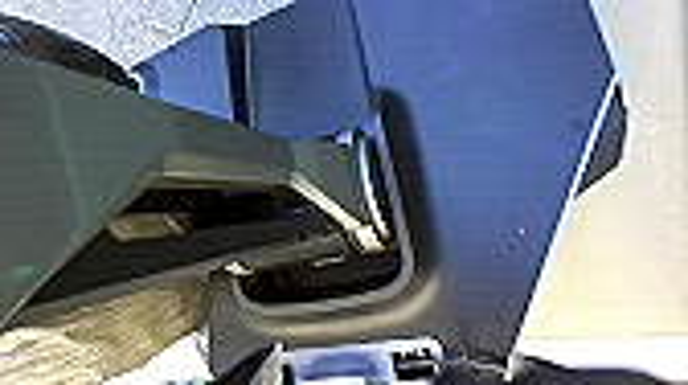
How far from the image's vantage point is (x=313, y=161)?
265 mm

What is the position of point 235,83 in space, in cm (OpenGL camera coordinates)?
(-14.6, 14.7, -50.2)

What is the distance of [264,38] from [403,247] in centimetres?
34.5

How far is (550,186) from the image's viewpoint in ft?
1.12

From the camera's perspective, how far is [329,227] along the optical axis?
304 millimetres

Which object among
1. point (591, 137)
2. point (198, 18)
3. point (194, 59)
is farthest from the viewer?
point (198, 18)

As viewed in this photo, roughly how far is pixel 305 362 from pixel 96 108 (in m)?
0.35

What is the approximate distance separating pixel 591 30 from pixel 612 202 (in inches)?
13.36

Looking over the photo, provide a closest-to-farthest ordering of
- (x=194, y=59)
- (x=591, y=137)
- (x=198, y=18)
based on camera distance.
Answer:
(x=591, y=137) < (x=194, y=59) < (x=198, y=18)

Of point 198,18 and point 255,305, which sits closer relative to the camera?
point 255,305

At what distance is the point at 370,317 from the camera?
0.37 m

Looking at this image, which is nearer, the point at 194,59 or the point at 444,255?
the point at 444,255

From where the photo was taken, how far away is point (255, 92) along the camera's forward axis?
0.50m

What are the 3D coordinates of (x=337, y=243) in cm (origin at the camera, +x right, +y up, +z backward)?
(-0.5, -4.7, -33.9)

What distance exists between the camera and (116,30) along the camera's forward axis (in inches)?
37.03

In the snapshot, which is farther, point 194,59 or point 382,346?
point 194,59

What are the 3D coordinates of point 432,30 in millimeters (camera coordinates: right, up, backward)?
(95, 173, -395)

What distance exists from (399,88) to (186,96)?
12.03 inches

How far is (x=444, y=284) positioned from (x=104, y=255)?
0.29 m

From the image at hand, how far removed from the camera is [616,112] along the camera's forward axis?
345 mm

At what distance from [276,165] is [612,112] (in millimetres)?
319

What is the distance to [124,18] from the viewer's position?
897 mm

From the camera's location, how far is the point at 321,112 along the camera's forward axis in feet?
1.47
